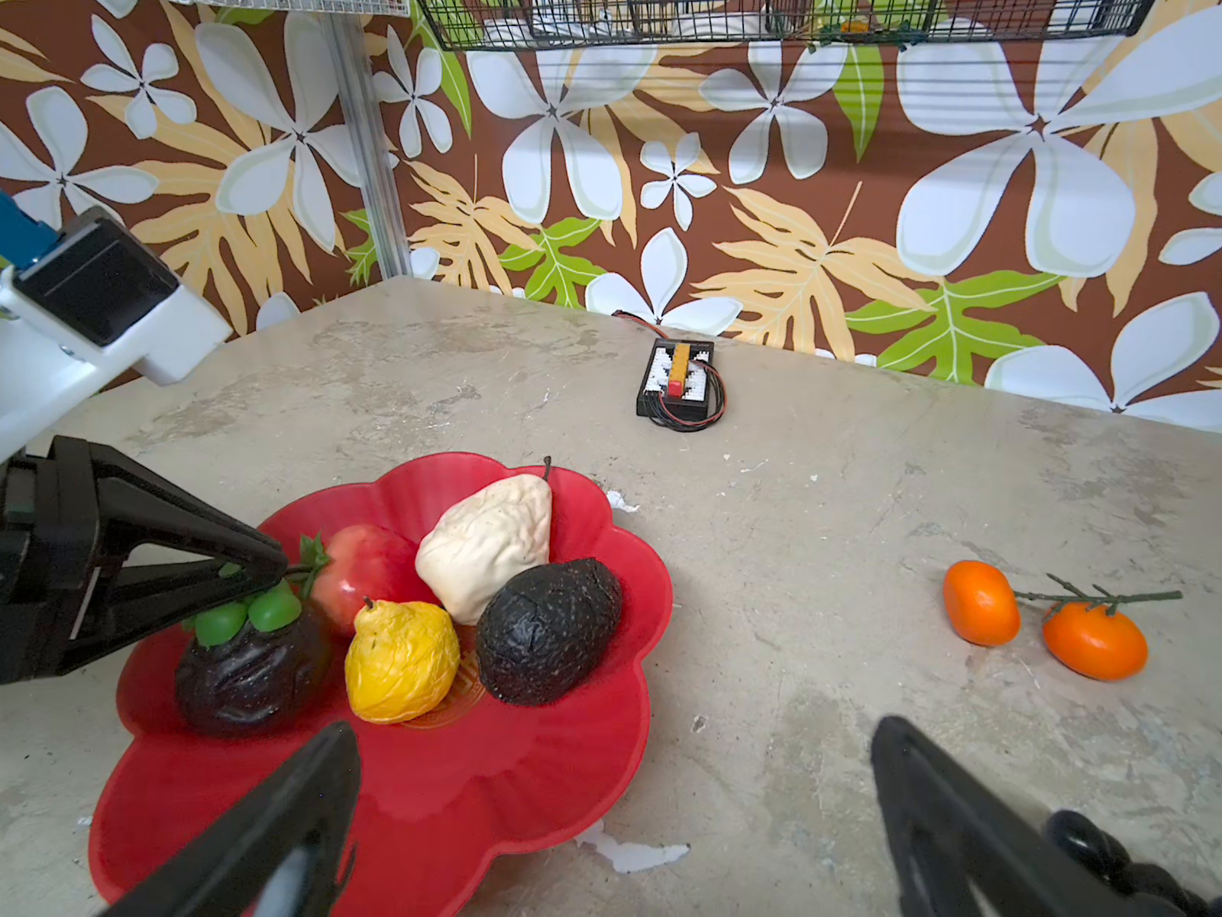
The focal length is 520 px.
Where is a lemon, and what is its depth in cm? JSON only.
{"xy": [401, 666], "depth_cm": 24.0}
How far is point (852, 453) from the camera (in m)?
0.448
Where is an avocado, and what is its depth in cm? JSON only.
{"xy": [554, 613], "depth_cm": 24.9}
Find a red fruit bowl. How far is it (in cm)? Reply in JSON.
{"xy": [487, 778], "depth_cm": 24.1}
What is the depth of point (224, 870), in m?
0.063
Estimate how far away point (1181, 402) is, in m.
0.496
